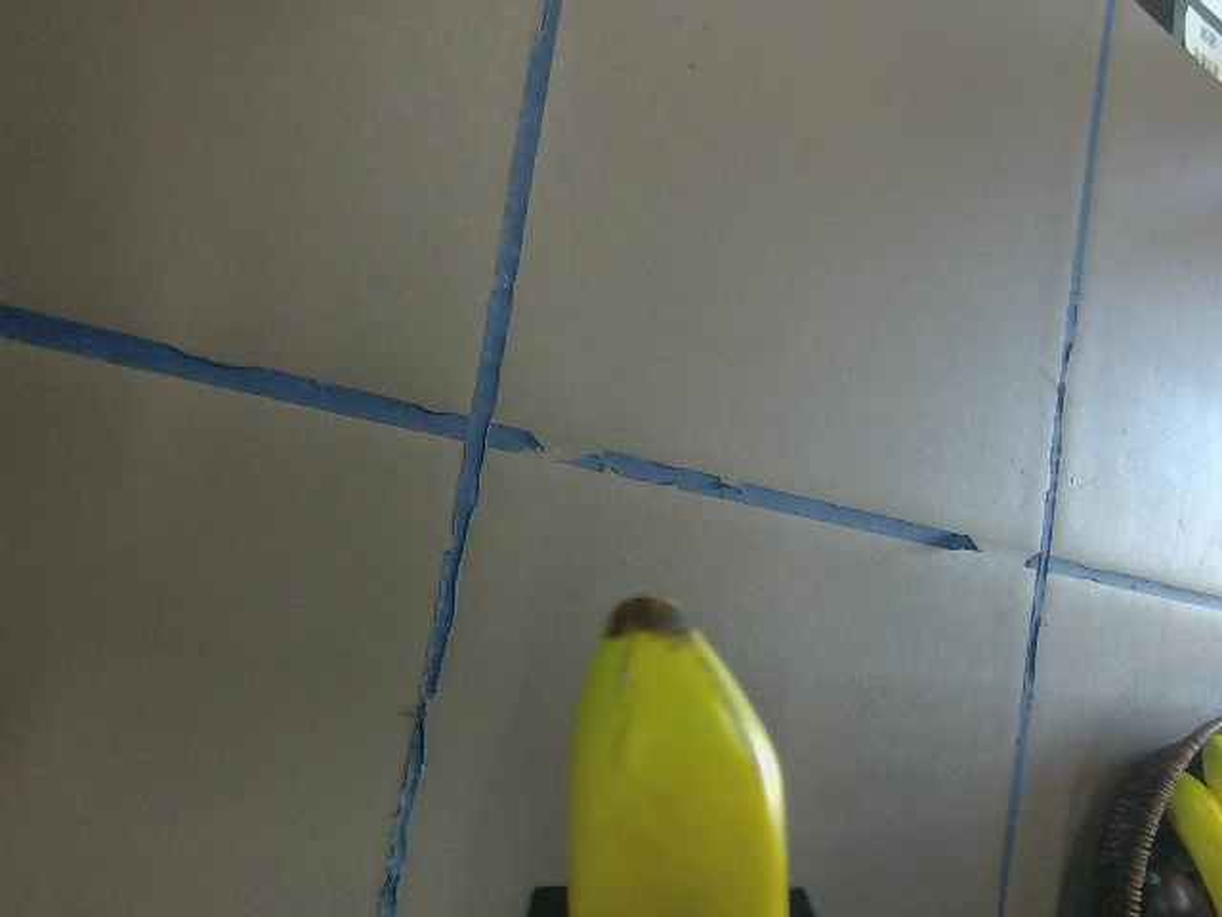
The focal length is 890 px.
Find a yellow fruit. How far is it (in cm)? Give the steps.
Position in the image: (676, 803)
Edges: (573, 757), (776, 757)
Span in pixels = 776 - 573 = 203 px
Actual span ≈ 3.3 cm
Distance = focal length × actual span / span in pixels = 890 × 3.3 / 203 = 14.5 cm
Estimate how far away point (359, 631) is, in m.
0.324
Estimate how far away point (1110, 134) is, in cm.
60.1
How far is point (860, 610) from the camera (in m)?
0.470
